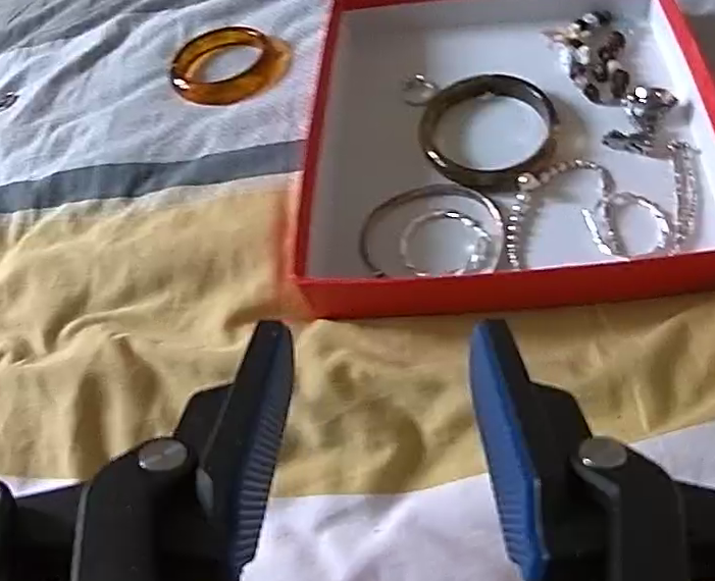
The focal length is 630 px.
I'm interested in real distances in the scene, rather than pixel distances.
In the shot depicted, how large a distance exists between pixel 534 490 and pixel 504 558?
156 millimetres

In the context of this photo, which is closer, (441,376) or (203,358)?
(441,376)

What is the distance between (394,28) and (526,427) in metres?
0.344

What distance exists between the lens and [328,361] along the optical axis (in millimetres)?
268

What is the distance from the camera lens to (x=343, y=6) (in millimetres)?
366

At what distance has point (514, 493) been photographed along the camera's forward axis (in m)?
0.082

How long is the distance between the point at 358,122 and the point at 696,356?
0.220 m

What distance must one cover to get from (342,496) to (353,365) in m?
0.056

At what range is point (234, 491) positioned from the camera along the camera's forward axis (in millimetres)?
79

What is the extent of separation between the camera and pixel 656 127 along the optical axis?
0.300 metres

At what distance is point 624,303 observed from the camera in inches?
10.16

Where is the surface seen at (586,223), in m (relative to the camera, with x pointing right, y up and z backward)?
(0.111, 0.030, -0.289)

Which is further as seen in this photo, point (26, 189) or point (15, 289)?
point (26, 189)

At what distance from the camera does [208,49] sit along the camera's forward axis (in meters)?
0.424

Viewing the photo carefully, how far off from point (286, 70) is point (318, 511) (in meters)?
0.276

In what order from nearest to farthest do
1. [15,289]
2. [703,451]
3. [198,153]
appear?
[703,451]
[15,289]
[198,153]

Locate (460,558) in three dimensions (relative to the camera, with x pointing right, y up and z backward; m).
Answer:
(0.036, -0.100, -0.215)

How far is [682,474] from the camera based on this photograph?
203mm

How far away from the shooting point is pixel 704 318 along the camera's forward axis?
0.242m

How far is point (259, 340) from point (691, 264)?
0.197m

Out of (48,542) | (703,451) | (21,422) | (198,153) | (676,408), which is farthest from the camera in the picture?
(198,153)

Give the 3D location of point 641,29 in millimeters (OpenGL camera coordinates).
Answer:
(180, 159, -341)

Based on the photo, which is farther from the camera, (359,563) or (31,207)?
(31,207)
